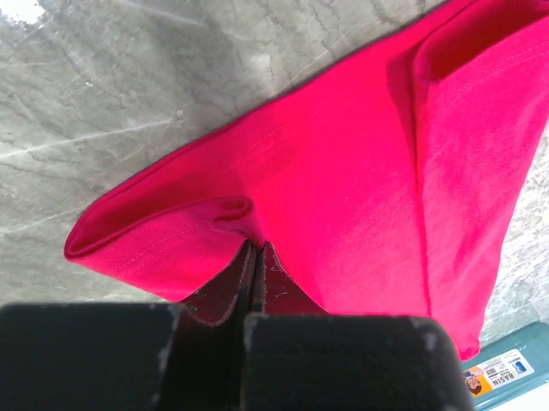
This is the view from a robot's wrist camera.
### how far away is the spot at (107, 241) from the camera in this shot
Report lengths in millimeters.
Approximately 162 mm.

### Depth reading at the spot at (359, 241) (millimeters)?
It's about 247 mm away.

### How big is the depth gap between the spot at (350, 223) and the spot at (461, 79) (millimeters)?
By about 91 mm.

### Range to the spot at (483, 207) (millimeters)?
Its depth is about 252 mm.

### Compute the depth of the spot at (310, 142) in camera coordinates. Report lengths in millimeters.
Close to 168 mm.

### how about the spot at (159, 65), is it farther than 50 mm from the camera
yes

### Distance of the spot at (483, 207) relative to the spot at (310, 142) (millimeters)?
Roughly 168 mm in a straight line.

